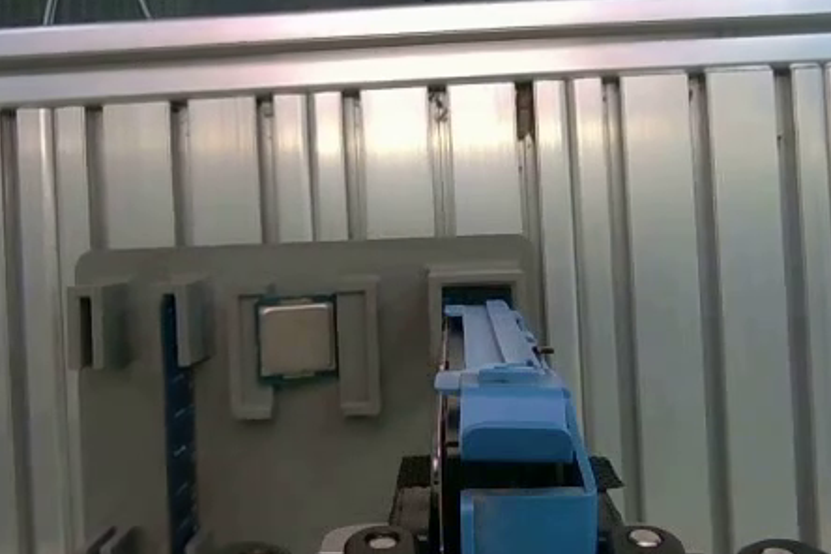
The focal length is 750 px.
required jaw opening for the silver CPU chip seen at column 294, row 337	3 cm
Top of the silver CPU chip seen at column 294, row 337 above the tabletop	2 cm
